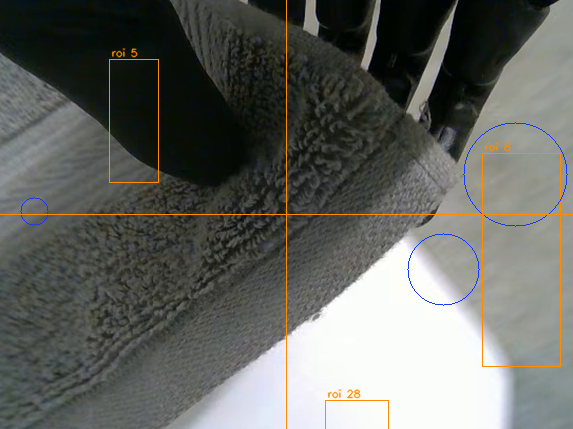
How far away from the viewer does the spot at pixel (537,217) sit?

Approximately 0.539 meters

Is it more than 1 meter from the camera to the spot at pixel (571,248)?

No

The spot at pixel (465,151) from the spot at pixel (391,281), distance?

Approximately 0.201 meters

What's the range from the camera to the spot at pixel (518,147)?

Approximately 0.528 meters

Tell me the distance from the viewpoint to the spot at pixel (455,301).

Approximately 0.616 meters

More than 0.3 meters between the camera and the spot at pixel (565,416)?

Yes

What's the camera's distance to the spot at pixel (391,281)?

Approximately 0.554 meters

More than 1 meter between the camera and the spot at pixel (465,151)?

No

